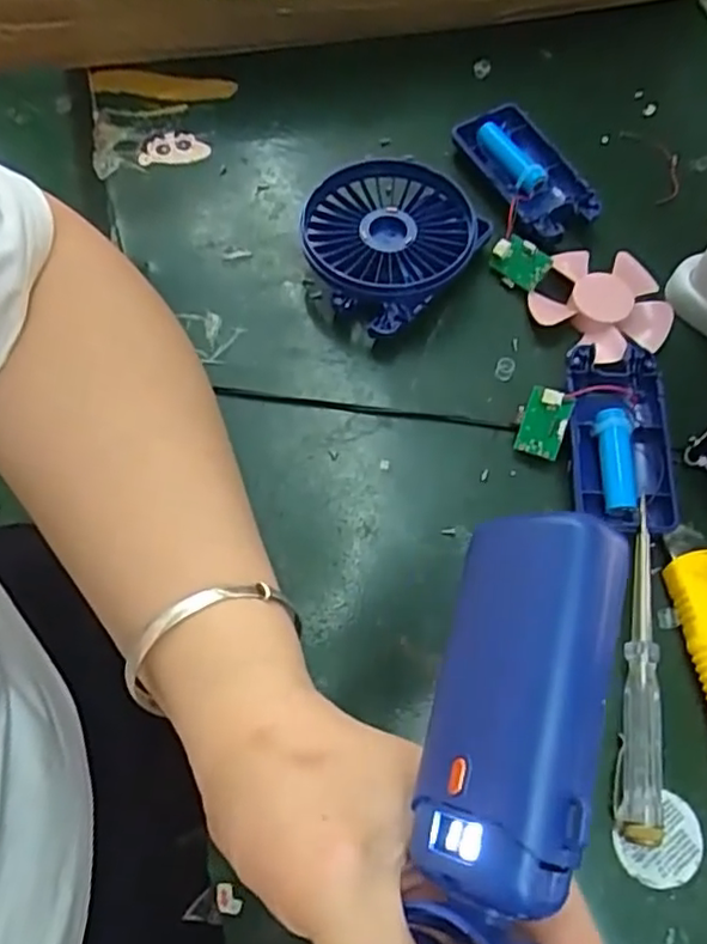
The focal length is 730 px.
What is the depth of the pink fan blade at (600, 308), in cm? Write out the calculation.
Edges: (527, 309), (672, 309)
Physical size ≈ 7.5 cm
Apparent size = 672 − 527 = 145 px
Depth = focal length × physical size / apparent size = 730 × 7.5 / 145 = 37.8 cm
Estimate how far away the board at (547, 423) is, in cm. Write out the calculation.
Edges: (553, 388), (532, 457)
Physical size ≈ 3.3 cm
Apparent size = √((553 − 532)² + (457 − 388)²) = 72 px
Depth = focal length × physical size / apparent size = 730 × 3.3 / 72 = 33.5 cm
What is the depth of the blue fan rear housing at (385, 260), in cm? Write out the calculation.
Edges: (333, 311), (459, 186)
Physical size ≈ 9.1 cm
Apparent size = √((459 − 333)² + (311 − 186)²) = 177 px
Depth = focal length × physical size / apparent size = 730 × 9.1 / 177 = 37.5 cm
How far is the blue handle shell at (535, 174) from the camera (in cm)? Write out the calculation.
Edges: (465, 121), (559, 240)
Physical size ≈ 8.6 cm
Apparent size = √((559 − 465)² + (240 − 121)²) = 152 px
Depth = focal length × physical size / apparent size = 730 × 8.6 / 152 = 41.3 cm
